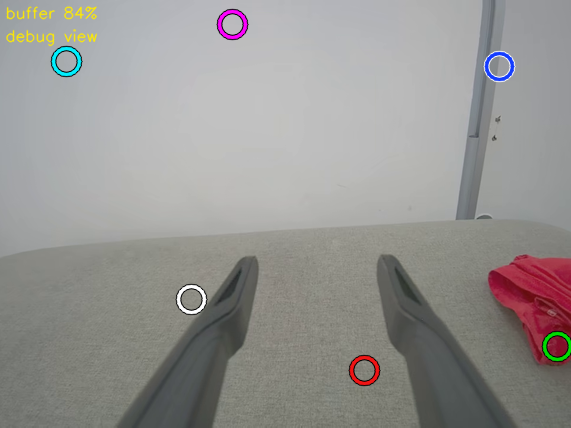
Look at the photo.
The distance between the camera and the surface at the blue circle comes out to 0.496 m.
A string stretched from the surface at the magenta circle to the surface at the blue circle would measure 0.485 m.
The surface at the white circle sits 0.356 m from the camera.
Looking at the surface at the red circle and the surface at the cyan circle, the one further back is the surface at the cyan circle.
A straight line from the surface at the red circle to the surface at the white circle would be 0.213 m long.
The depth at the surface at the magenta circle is 0.505 m.
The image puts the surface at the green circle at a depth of 0.215 m.
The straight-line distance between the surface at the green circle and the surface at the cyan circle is 0.811 m.
